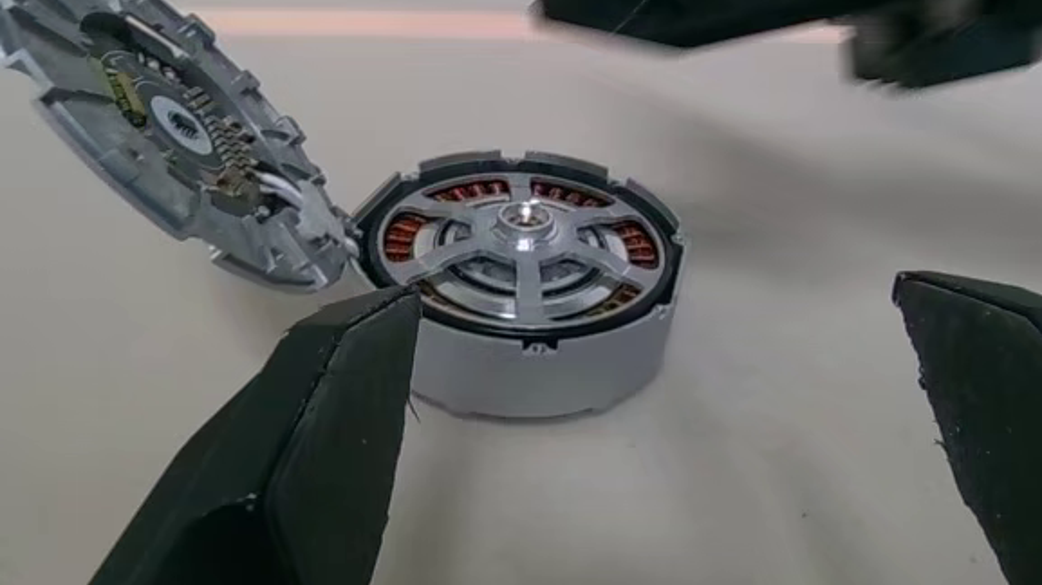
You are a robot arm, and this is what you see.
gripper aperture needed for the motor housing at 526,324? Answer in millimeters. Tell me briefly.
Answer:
In reality, the motor housing at 526,324 is 68 mm wide.
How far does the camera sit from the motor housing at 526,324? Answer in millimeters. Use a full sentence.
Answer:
The z-distance from the camera to the motor housing at 526,324 is 148 mm.
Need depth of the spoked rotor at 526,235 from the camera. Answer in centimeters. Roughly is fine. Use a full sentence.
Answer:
In camera coordinates, the spoked rotor at 526,235 has a depth of 17 cm.
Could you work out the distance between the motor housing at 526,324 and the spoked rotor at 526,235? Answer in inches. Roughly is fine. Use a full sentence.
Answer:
As the crow flies, the motor housing at 526,324 to the spoked rotor at 526,235 is 1 in.
